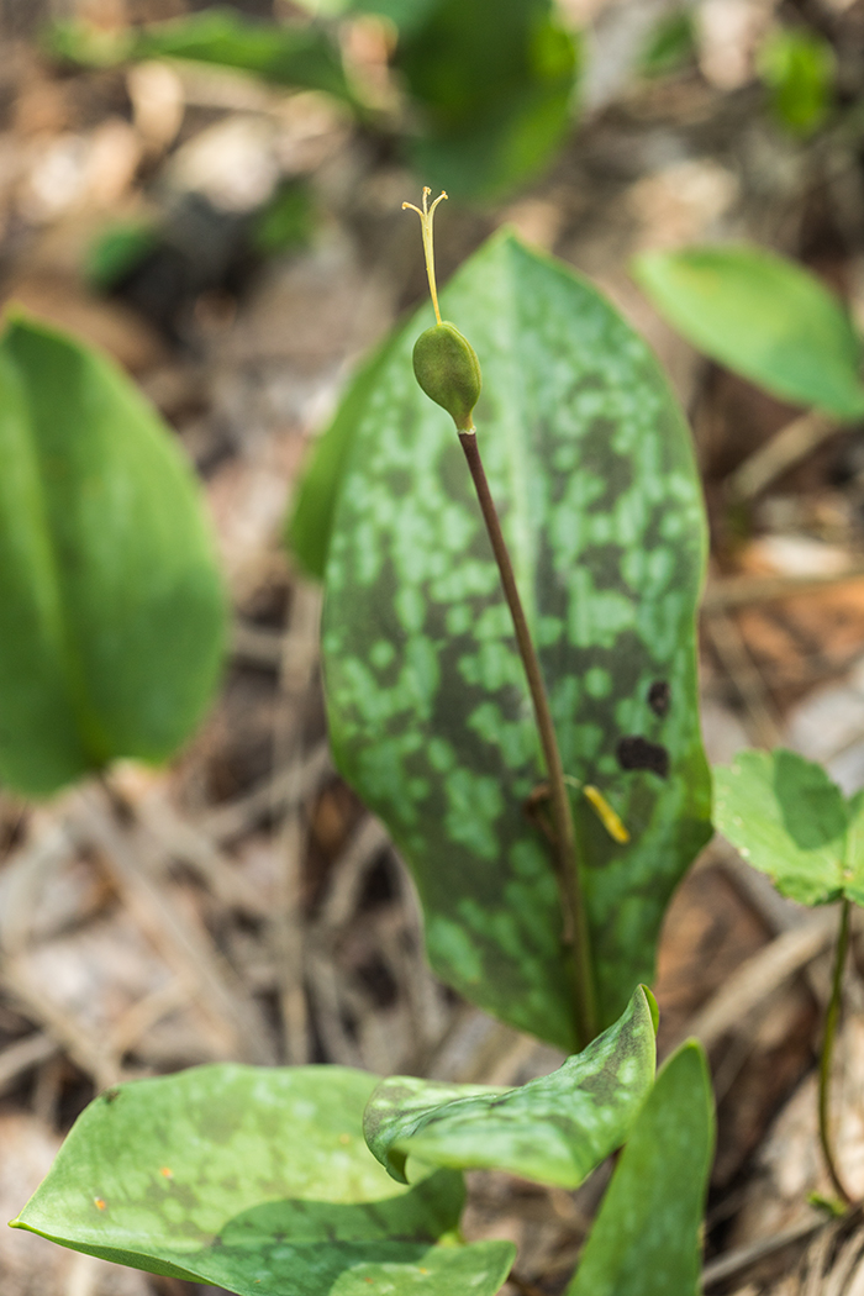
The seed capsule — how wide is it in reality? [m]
0.007
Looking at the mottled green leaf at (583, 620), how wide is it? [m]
0.059
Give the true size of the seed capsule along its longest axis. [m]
0.013
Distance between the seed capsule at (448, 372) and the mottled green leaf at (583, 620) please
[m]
0.073
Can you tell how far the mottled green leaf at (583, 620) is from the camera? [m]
0.230
